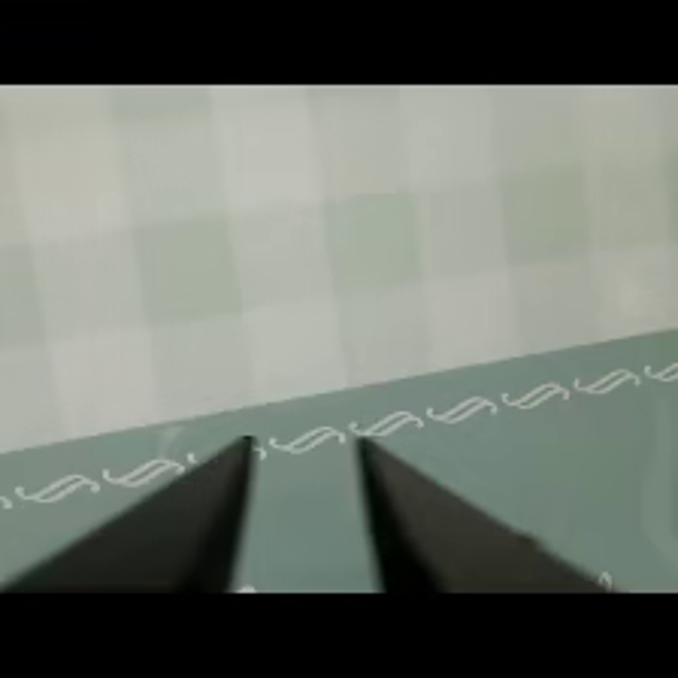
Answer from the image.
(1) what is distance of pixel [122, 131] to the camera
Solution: 28.6cm
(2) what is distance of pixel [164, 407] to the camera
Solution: 30.0cm
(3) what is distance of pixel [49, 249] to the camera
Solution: 28.6cm
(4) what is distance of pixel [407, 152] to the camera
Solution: 30.5cm
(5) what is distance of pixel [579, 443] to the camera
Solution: 33.2cm
